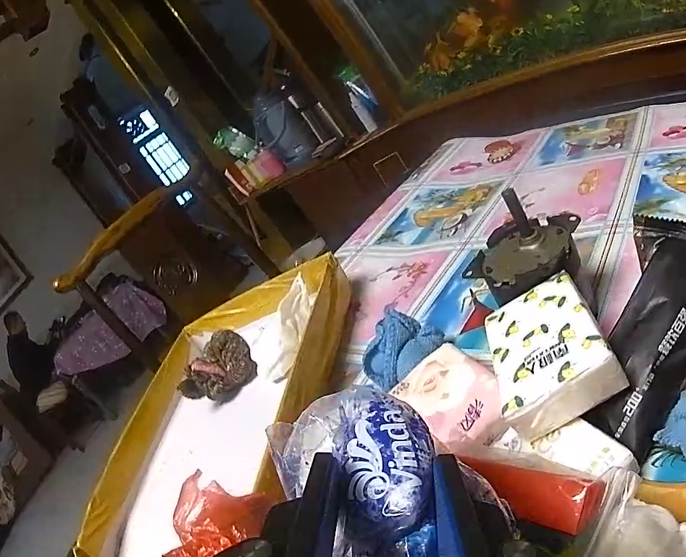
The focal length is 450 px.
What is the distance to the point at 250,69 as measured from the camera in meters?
2.243

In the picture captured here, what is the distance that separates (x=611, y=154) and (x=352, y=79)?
1.410m

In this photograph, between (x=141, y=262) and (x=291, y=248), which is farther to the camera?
(x=291, y=248)

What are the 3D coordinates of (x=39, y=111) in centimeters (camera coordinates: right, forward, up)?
(-297.4, 340.9, 175.9)

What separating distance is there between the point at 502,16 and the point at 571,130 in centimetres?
86.0

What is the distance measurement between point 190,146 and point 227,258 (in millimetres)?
1731

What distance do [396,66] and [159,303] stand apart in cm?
305.7

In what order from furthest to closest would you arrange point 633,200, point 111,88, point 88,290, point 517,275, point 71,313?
1. point 71,313
2. point 111,88
3. point 88,290
4. point 633,200
5. point 517,275

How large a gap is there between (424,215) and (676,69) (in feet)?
3.024

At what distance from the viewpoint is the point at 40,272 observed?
4.003 metres

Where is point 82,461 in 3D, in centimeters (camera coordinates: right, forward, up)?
(-221.2, 301.5, -141.2)

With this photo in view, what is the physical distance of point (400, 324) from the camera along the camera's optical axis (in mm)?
299

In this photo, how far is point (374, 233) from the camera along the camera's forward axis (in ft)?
1.827

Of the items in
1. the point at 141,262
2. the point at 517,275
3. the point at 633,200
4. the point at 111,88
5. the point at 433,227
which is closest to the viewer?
the point at 517,275

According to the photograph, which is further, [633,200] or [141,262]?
[141,262]

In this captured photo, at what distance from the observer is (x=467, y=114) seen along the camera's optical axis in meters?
1.355

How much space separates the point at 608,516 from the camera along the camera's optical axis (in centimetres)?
11.3

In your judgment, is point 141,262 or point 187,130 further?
point 187,130

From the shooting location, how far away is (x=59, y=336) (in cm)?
345.9

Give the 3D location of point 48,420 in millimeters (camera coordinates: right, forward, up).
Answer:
(-2706, 3230, -1144)

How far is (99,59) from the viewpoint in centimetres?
289.8

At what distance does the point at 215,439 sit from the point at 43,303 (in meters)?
4.715

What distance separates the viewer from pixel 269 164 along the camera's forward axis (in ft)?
6.668
